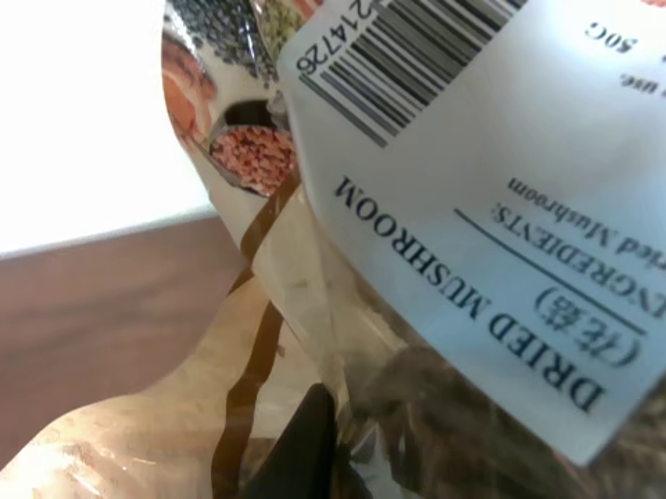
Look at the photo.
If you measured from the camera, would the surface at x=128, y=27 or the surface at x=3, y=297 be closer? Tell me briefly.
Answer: The surface at x=128, y=27 is closer to the camera.
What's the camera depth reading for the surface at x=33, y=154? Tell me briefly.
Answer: That's 422mm.
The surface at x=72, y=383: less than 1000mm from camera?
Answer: yes
